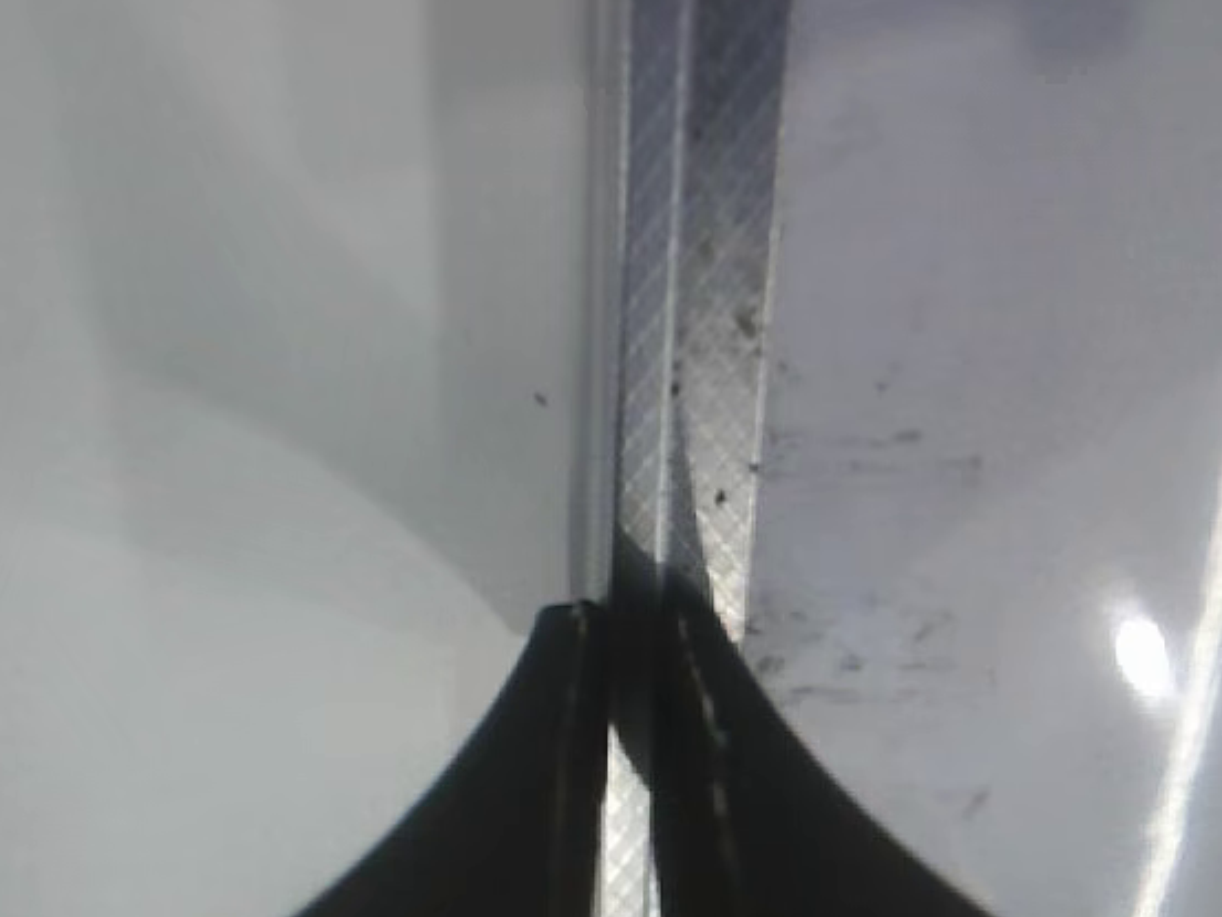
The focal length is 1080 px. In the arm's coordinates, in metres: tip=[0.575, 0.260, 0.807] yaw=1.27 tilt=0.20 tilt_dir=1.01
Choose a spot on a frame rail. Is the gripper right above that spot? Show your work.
Frame rail: at (708, 237)
Going straight down, the gripper lands at: (595, 580)
Gap right in the picture ≈ 0.012 m
Gap up in the picture ≈ 0.045 m
Picture right, in the arm's axes = (cos(yaw), sin(yaw)) = (cos(1.27), sin(1.27)) = (0.296, 0.955)
Picture up, in the arm's axes = (-sin(yaw), cos(yaw)) = (-0.955, 0.296)
Move = gap right × picture right + gap up × picture up = 0.012 × (0.296, 0.955) + 0.045 × (-0.955, 0.296) = (-0.039, 0.025) m
New position = tip + move = (0.575, 0.260) + (-0.039, 0.025) = (0.536, 0.285) m
Length of the move = √((-0.039)² + 0.025²) = 0.046 m
Lined up (within 0.02 m)? 0.046 ≥ 0.02, so no
